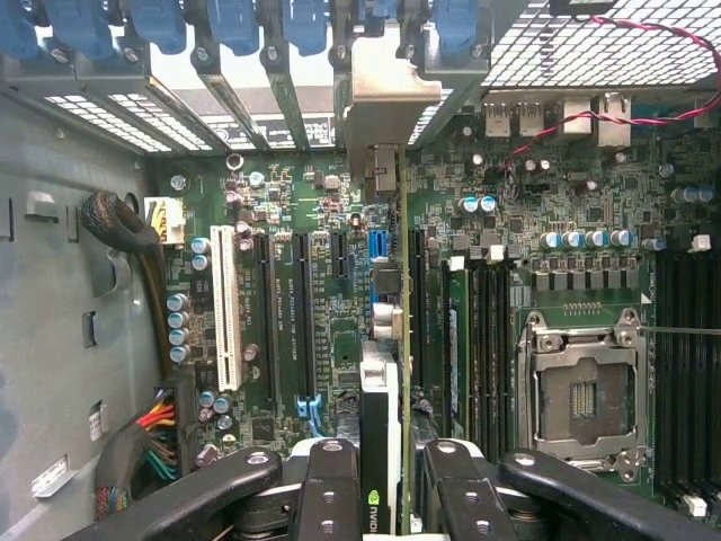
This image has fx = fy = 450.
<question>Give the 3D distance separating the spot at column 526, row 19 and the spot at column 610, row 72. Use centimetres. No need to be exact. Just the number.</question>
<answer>7</answer>
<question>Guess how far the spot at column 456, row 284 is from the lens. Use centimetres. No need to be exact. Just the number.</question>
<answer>23</answer>
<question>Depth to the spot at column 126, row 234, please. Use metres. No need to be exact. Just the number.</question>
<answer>0.18</answer>
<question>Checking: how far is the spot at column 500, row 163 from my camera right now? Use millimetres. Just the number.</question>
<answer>243</answer>
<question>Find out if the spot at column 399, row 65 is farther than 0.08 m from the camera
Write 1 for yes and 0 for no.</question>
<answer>1</answer>
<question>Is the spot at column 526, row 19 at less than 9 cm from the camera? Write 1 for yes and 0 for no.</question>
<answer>0</answer>
